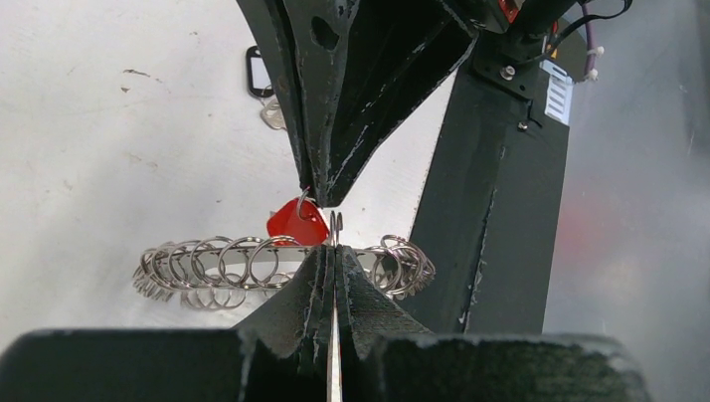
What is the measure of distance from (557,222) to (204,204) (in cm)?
29.8

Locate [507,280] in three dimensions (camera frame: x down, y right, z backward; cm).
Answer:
(6.3, 12.2, -34.8)

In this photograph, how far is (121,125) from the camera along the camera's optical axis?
0.281 m

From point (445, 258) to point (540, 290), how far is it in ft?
0.293

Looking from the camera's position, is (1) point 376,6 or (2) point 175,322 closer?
(1) point 376,6

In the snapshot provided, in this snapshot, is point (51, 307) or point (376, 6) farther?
point (51, 307)

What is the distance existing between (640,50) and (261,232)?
50.4 centimetres

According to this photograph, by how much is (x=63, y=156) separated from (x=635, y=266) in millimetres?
473

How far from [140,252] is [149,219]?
0.071 feet

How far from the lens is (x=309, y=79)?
0.387ft

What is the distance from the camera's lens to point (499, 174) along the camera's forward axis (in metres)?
0.381

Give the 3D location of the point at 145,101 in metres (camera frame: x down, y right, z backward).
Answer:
(-0.068, -0.145, -0.292)

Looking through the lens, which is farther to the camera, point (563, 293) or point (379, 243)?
point (563, 293)

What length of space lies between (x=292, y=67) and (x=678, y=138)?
527mm

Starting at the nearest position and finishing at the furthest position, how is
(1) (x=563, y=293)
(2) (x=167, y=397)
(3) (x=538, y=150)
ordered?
(2) (x=167, y=397)
(1) (x=563, y=293)
(3) (x=538, y=150)

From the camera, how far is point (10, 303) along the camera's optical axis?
0.746 ft

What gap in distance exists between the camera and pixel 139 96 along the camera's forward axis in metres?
0.292

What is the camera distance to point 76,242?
24.9 centimetres

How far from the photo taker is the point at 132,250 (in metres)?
0.258

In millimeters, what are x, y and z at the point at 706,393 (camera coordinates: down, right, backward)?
(168, 307, -383)

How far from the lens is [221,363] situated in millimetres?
32

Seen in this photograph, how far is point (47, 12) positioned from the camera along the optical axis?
11.37 inches

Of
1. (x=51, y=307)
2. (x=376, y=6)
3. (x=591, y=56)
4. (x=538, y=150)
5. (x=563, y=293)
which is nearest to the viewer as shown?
(x=376, y=6)
